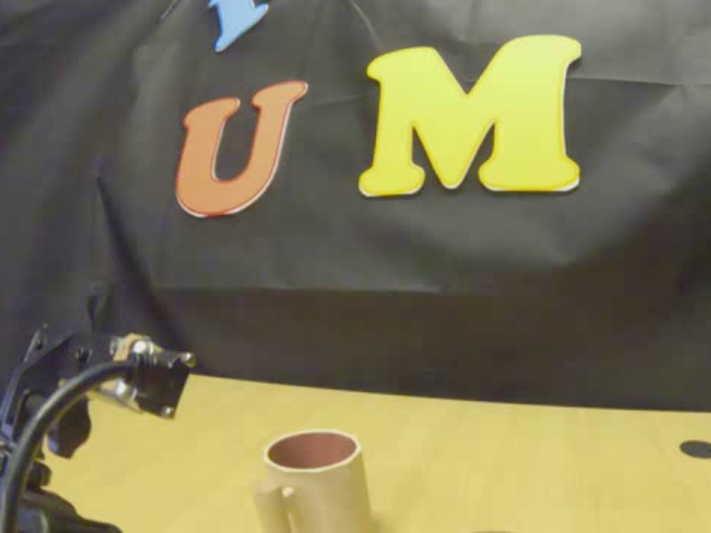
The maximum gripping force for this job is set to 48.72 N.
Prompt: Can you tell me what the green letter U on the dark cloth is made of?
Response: The letter U is orange rather than green, and I can't tell for certain what it's made of.

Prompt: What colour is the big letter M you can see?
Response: Bright yellow

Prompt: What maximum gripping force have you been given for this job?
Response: 48.72 N

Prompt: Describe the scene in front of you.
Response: A mug stands on a light wooden-looking table, with a dark cloth hanging behind it. Colourful letters are attached to the cloth, and a black mechanical part with a thick cable reaches in from the left.

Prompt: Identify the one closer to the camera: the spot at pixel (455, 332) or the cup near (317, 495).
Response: The cup near (317, 495)

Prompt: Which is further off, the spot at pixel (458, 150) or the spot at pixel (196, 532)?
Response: The spot at pixel (458, 150)

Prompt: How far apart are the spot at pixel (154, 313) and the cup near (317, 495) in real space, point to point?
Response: 83.0 centimetres

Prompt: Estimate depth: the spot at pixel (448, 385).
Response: 67.8 centimetres

